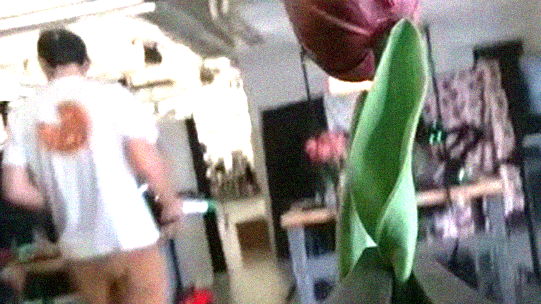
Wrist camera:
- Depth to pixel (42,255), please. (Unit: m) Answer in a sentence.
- It's about 2.94 m away.
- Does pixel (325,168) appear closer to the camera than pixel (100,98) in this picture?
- Nope.
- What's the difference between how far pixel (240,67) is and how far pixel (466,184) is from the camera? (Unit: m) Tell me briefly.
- by 2.66 m
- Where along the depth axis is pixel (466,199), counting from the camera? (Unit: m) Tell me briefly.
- Approximately 2.67 m.
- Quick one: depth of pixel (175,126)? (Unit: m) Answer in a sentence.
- I'd say 4.85 m.
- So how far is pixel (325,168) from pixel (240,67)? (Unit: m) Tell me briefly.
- 2.69 m or so.
